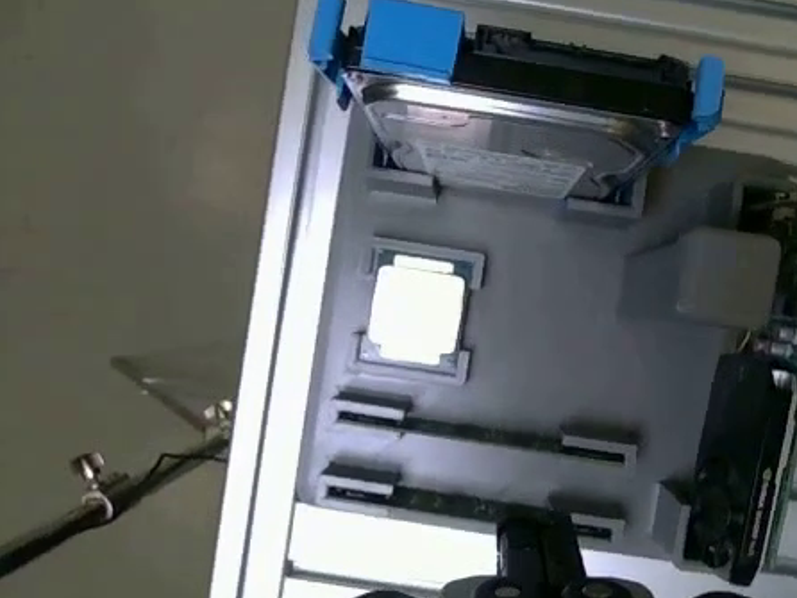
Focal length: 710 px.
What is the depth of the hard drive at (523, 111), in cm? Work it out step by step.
Physical size ≈ 11.2 cm
Opposite edges: (327, 75), (691, 142)
Size in pixels = sqrt((691 - 327)^2 + (142 - 75)^2) = 370 px
Depth = focal length * physical size / size in pixels = 710 * 11.2 / 370 = 21.5 cm
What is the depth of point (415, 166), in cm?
29.8
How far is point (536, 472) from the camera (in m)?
0.346
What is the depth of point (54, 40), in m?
1.195
